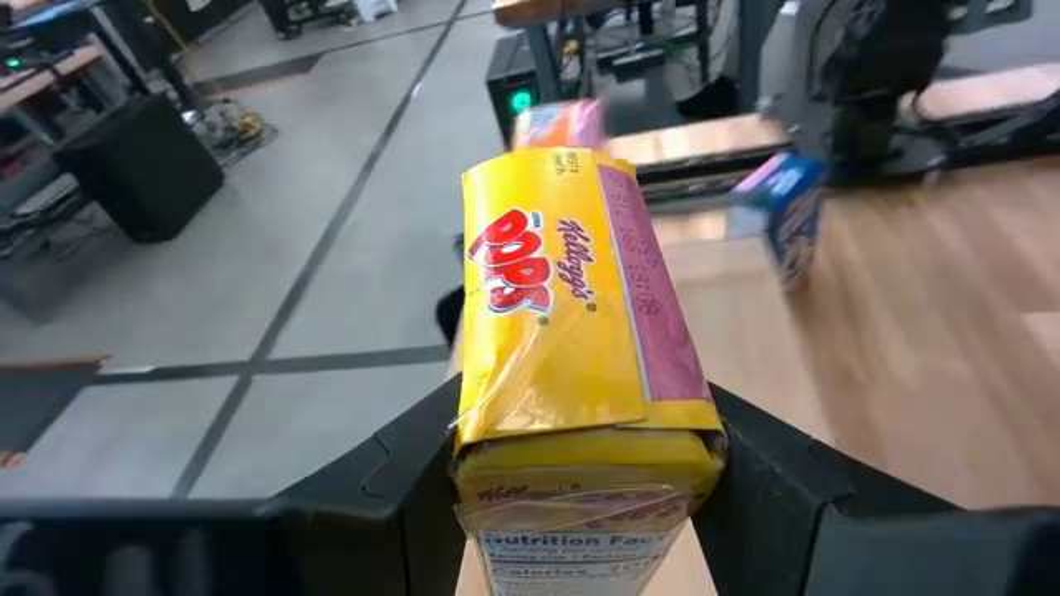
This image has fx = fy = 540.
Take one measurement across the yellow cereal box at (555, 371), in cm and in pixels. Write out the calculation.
True size ≈ 3.7 cm
Opposite edges: (464, 371), (701, 371)
Apparent size = 701 - 464 = 237 px
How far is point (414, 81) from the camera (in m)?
3.79
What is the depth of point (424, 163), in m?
2.85
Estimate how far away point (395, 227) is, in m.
2.45
